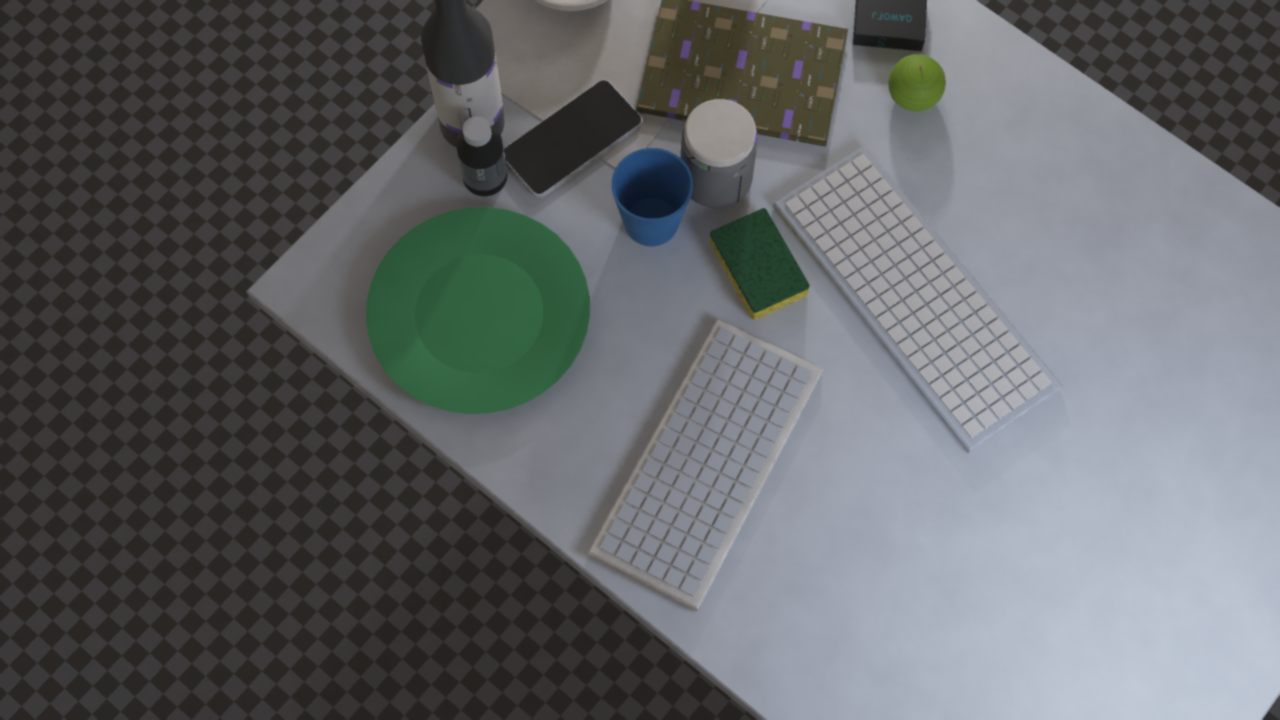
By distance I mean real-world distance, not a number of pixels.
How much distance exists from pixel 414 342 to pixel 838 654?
570 millimetres

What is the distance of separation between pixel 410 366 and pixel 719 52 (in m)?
0.52

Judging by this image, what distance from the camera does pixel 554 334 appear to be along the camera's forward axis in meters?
1.91

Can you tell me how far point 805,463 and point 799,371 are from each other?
101 millimetres

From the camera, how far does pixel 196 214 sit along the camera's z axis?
271.4 centimetres

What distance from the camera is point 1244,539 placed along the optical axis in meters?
1.83

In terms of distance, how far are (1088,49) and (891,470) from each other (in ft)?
4.07

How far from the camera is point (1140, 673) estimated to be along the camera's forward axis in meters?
1.78

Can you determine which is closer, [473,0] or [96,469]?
[96,469]

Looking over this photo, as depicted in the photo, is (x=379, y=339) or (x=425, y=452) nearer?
(x=379, y=339)

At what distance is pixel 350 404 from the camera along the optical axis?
2.60m

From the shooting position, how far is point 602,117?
200.2cm

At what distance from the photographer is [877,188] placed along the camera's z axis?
1.96 meters

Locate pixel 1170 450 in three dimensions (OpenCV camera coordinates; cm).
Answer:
(57.4, 9.8, 186.9)

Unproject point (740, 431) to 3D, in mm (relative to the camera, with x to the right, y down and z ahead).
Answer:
(108, 77, 1857)

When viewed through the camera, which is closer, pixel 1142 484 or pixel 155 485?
pixel 1142 484

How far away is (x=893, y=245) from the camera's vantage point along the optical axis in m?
1.94

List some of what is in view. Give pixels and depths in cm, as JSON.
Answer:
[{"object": "book", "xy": [744, 68], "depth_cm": 202.1}, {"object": "sponge", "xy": [759, 263], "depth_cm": 191.7}]
